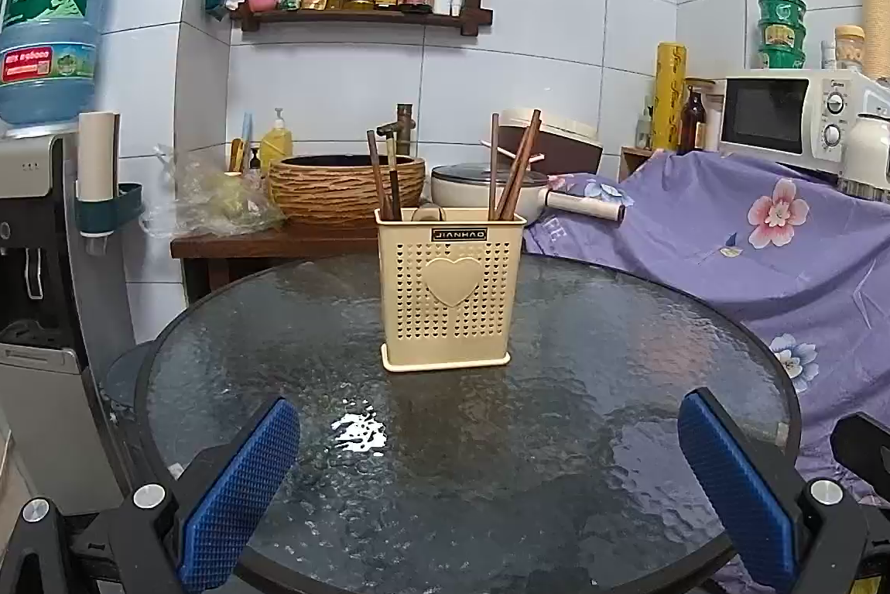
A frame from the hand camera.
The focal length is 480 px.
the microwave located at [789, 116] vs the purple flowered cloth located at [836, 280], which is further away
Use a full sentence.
In terms of distance to the camera, between the microwave located at [789, 116] and the purple flowered cloth located at [836, 280] the larger belongs to the microwave.
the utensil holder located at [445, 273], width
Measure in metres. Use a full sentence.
The breadth of the utensil holder located at [445, 273] is about 0.131 metres.
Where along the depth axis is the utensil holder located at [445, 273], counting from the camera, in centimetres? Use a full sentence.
The range from the camera to the utensil holder located at [445, 273] is 44.8 centimetres.
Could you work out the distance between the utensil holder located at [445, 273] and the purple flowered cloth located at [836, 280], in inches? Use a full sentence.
The purple flowered cloth located at [836, 280] lies at a distance from the utensil holder located at [445, 273] of about 28.0 inches.
